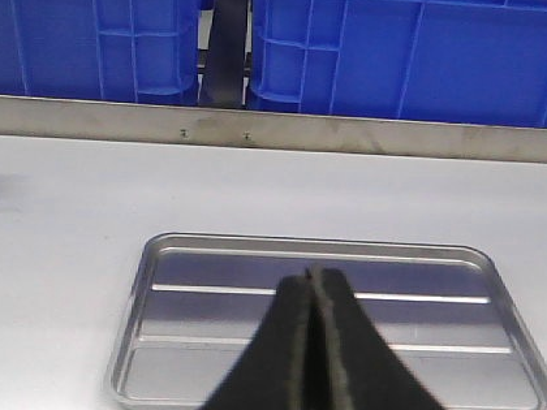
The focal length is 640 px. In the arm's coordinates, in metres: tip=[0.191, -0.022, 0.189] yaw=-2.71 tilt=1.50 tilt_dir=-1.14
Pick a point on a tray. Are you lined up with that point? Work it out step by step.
Tray: pixel (436, 301)
Spot straight below the gripper: below the picture
Gap right in the picture ≈ 0.091 m
Gap up in the picture ≈ 0.240 m
Picture right, in the arm's axes = (cos(yaw), sin(yaw)) = (cos(-2.71), sin(-2.71)) = (-0.908, -0.418)
Picture up, in the arm's axes = (-sin(yaw), cos(yaw)) = (0.418, -0.908)
Move = gap right · picture right + gap up · picture up = 0.091 · (-0.908, -0.418) + 0.240 · (0.418, -0.908) = (0.018, -0.256) m
Target = tip + move = (0.191, -0.022) + (0.018, -0.256) = (0.209, -0.278) m
Length of the move = √(0.018² + (-0.256)²) = 0.257 m
Lined up (within 0.02 m)? 0.257 ≥ 0.02, so no
